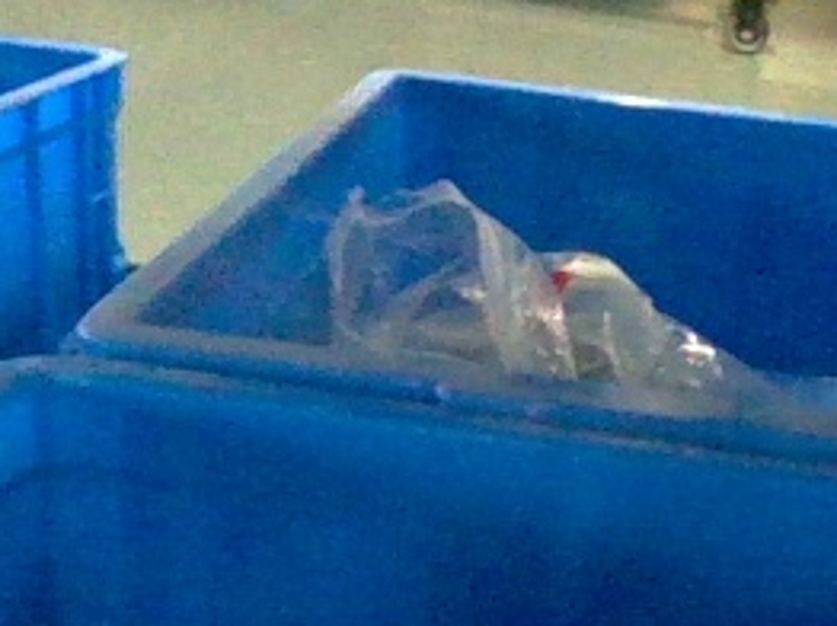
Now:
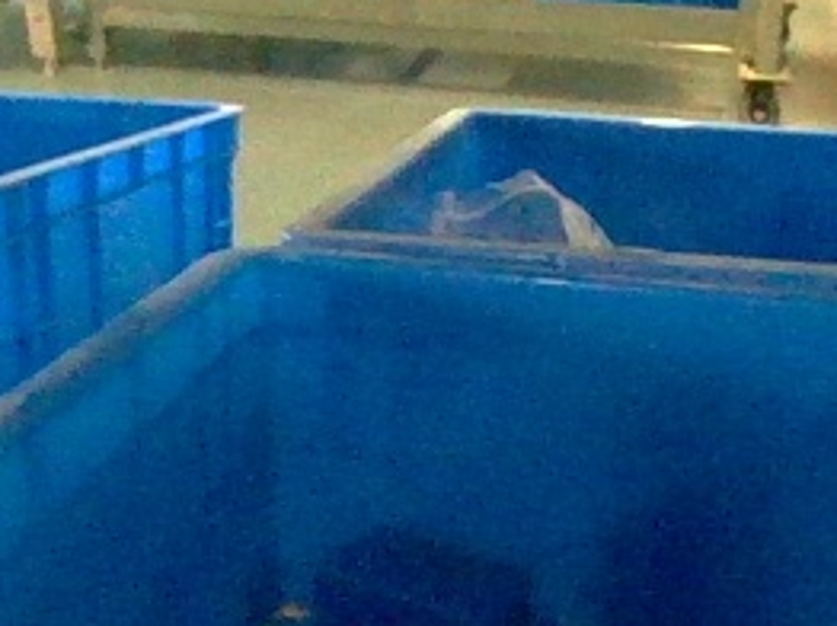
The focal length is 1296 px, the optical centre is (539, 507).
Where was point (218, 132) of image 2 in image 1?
[93, 89]
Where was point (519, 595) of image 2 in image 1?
out of view
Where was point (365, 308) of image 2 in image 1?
[182, 442]
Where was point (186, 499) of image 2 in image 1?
out of view
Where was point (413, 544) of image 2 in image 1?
out of view
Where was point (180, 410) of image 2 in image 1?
out of view
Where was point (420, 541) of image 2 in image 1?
out of view
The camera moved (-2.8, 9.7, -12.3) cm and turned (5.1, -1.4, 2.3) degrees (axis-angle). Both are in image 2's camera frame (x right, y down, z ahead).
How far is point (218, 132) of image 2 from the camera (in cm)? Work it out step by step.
In image 1: (93, 89)
Lens distortion: small
Corrected for the turn = (93, 89) rotated by (-5.1, 1.4, -2.3) degrees = (125, 233)
Parallax in y = 233 - 132 = 101 px
Pixels from centre = 233 - 507 = -274 px
Depth = (focal length × move down - pixels from centre × move ahead) / parallax = (1296 × 9.7 - (-274) × (-12.3)) / 101 = (12571.2 - 3370.2) / 101 = 9201 / 101 = 91.1 cm
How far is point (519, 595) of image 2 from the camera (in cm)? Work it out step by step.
In image 1: out of view, so can't triangulate
Depth by eye ≈ 49.8 cm
